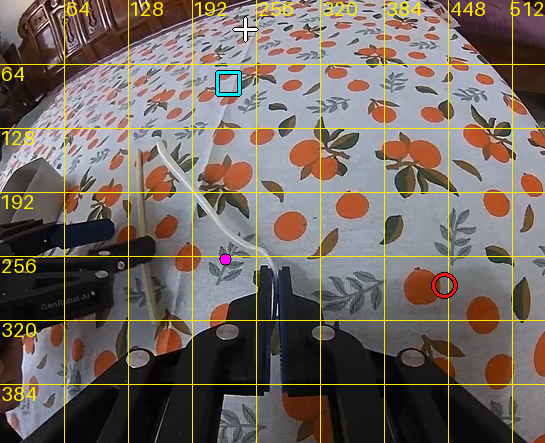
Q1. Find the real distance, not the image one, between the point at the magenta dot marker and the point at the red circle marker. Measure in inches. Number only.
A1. 5.3

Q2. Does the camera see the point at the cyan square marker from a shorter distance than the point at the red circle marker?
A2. no

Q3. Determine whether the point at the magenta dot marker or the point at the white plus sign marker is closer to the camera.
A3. point at the magenta dot marker

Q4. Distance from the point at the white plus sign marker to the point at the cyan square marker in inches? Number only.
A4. 7.6

